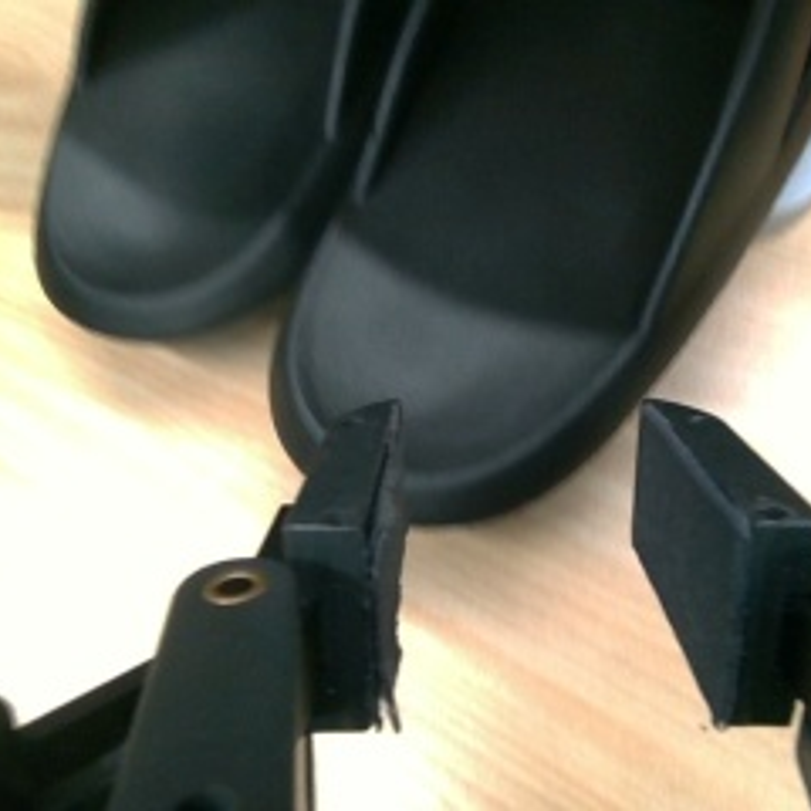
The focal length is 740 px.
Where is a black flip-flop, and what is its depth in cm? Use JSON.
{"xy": [228, 86], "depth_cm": 19.9}
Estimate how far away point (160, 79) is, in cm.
20.0
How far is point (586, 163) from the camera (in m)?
0.176
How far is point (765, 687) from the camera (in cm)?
7.7
